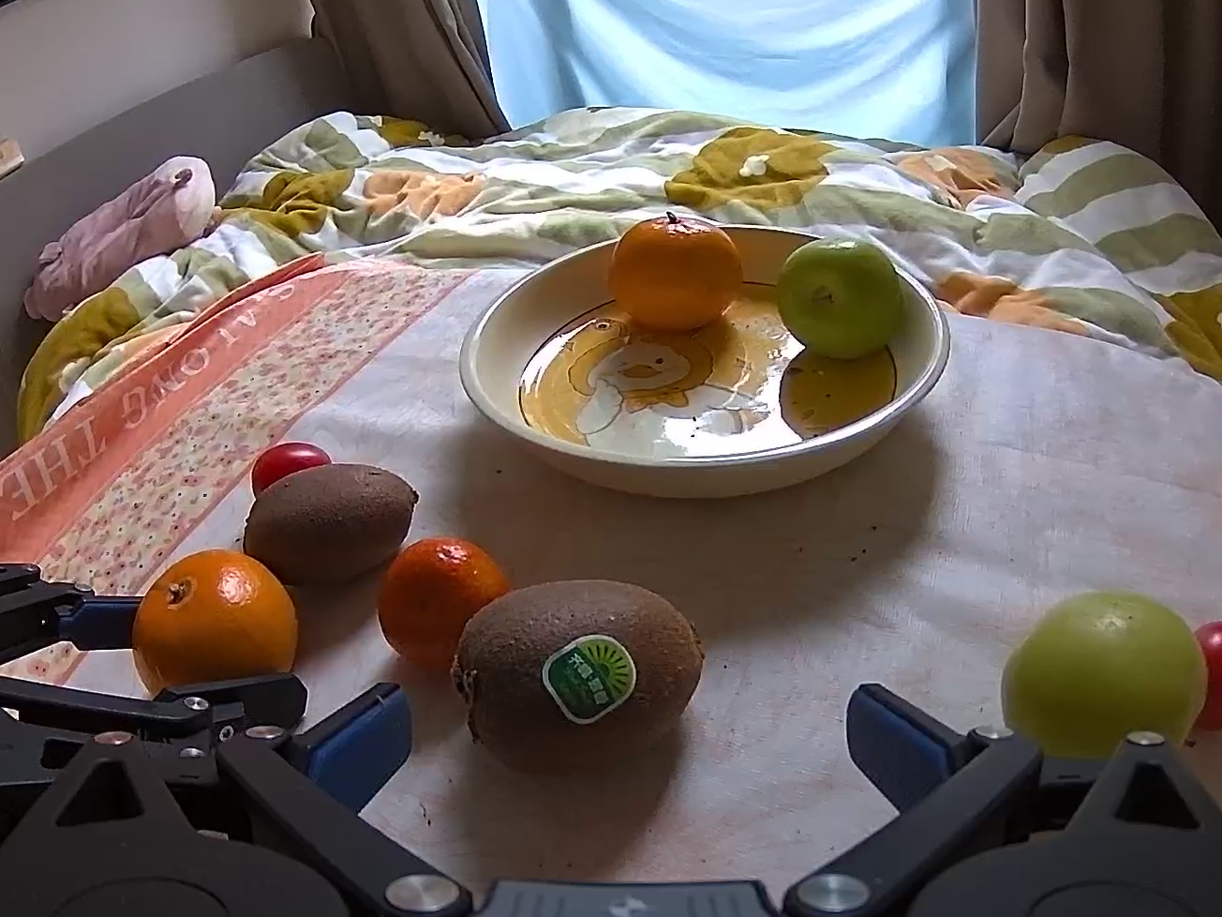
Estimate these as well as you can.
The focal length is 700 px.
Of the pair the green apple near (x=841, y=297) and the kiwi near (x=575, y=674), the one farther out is the green apple.
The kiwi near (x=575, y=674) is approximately 6.2 cm in width.
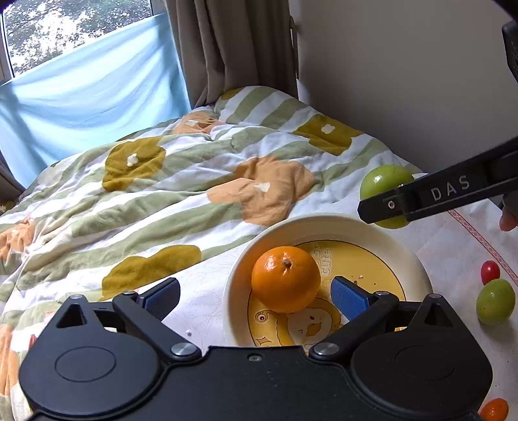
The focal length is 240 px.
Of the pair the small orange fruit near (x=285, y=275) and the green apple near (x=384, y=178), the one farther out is the small orange fruit.
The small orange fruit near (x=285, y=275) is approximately 6.1 cm in width.
